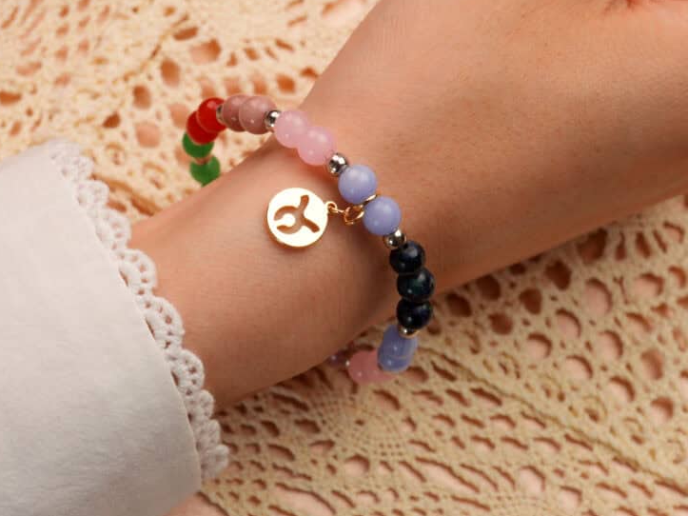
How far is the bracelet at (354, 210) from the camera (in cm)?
31.7
